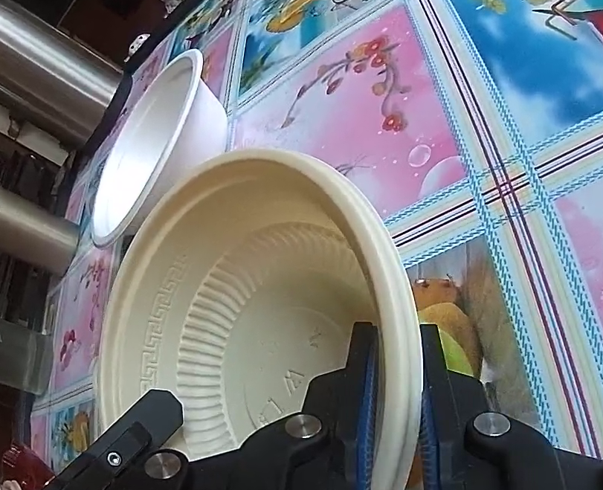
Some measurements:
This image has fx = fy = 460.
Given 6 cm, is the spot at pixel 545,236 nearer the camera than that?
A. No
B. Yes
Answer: A
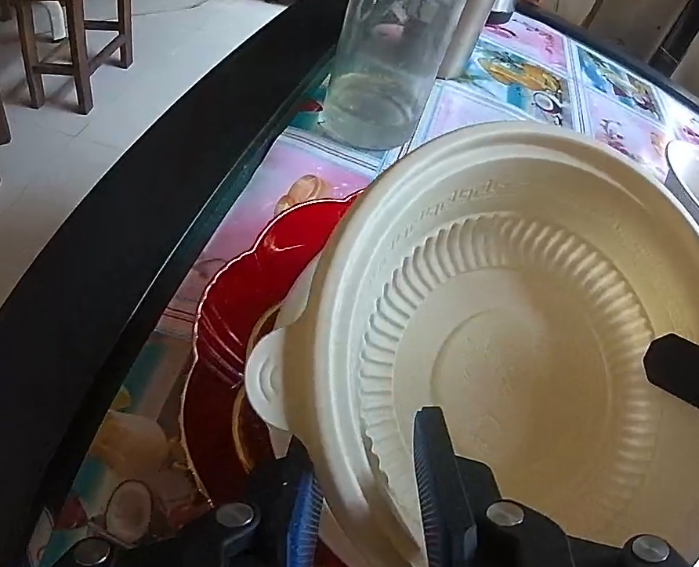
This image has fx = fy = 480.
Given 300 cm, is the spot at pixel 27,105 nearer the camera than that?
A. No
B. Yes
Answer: B
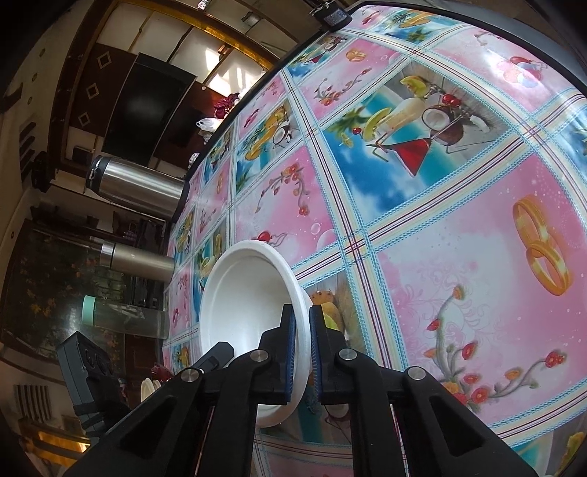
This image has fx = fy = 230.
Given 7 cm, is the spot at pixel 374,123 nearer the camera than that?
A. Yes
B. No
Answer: B
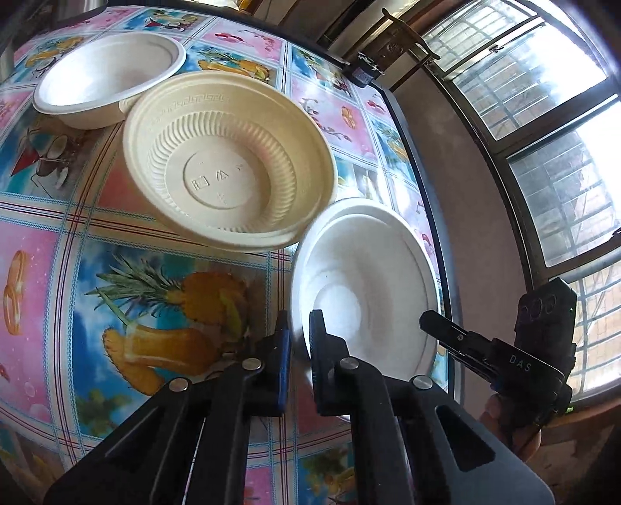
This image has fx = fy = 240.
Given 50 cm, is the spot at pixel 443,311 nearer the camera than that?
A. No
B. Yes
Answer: B
